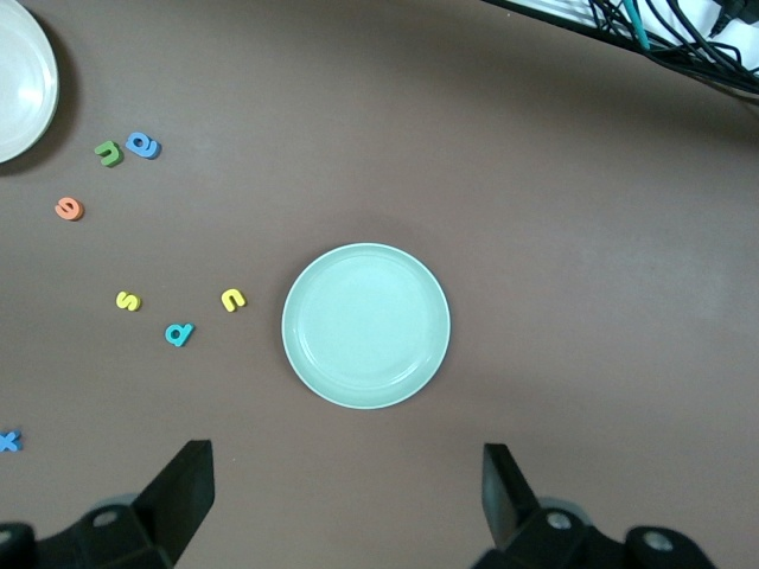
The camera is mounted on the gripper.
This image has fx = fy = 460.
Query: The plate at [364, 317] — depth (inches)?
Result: 22.1in.
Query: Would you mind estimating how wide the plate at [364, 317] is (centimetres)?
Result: 19.9cm.
